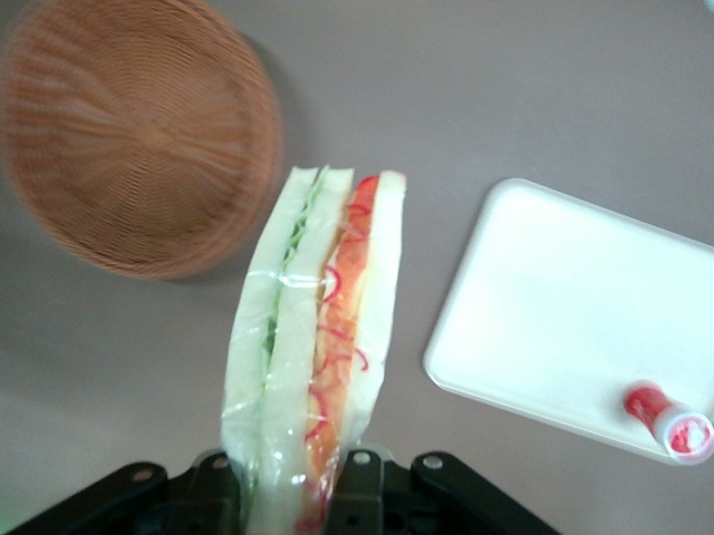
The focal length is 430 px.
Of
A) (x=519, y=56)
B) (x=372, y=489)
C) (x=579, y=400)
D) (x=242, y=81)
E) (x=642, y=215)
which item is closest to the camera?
(x=372, y=489)

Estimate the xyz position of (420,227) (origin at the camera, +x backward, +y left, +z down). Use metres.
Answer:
(-0.506, -0.070, -0.053)

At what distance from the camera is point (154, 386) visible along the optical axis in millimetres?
556

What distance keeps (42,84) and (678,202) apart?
0.72 m

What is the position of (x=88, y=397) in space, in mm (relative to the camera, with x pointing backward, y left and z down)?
(-560, 354, 162)

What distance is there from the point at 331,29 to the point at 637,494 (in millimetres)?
701

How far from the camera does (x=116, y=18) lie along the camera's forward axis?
438mm

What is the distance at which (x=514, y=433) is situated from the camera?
22.15 inches

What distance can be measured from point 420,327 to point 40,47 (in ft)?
1.66

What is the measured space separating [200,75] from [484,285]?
39.7cm

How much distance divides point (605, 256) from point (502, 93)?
22.6 cm

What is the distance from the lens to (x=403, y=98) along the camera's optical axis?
1.561 feet

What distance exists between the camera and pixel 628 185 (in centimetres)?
49.2

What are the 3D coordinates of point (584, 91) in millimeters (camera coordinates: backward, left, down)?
(-471, -245, -199)

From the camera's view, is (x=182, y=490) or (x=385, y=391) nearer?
(x=182, y=490)

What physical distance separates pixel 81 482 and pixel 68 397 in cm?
12.7

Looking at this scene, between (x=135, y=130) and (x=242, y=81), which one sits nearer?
(x=242, y=81)

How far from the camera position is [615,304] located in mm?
523

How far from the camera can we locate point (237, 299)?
52.8 cm

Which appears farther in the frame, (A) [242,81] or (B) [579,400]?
(B) [579,400]

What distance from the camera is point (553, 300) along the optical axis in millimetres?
522

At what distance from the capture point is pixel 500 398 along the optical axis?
55.1 centimetres

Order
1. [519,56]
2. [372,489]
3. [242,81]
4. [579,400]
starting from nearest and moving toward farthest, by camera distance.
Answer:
[372,489] → [242,81] → [519,56] → [579,400]
